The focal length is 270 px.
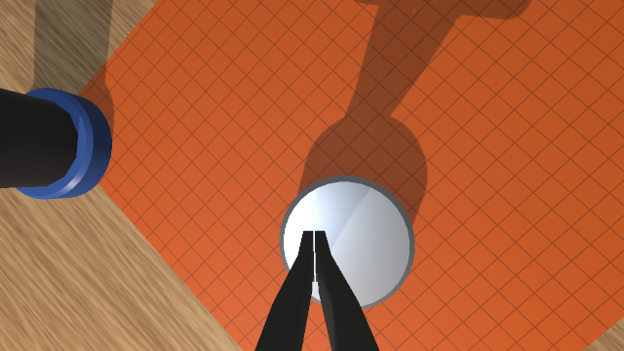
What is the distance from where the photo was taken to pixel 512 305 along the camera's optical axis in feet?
0.612

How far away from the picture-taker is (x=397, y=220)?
0.164 m

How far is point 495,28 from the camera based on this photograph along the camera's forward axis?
19.1 cm

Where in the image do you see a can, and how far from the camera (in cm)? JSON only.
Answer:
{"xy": [354, 234], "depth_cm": 16.7}

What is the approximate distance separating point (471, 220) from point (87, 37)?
343 millimetres

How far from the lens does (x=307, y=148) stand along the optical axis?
0.681 feet

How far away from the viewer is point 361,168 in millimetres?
202

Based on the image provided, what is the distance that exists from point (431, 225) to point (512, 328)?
0.282 ft

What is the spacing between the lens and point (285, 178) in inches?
8.25

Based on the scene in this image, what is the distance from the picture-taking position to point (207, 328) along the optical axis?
21.7 cm

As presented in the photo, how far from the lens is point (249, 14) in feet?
0.707

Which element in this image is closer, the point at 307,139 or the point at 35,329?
the point at 307,139

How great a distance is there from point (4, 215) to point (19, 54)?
146 mm

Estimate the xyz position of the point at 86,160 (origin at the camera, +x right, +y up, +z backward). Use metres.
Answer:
(-0.175, 0.012, -0.212)

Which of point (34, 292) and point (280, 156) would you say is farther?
point (34, 292)

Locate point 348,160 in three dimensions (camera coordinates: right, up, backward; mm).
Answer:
(27, 11, -203)
